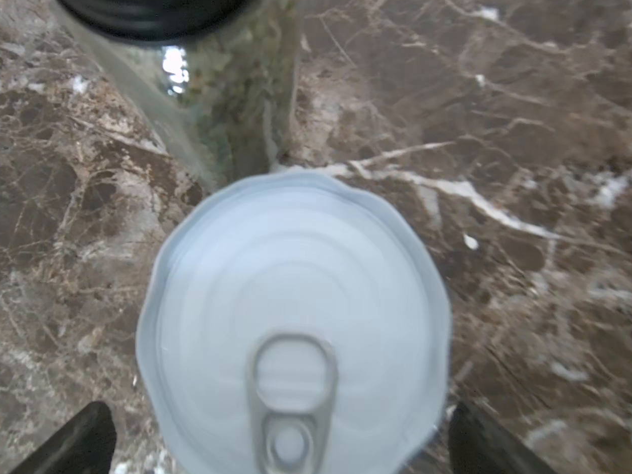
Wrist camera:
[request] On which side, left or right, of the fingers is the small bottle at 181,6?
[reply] Easy: left.
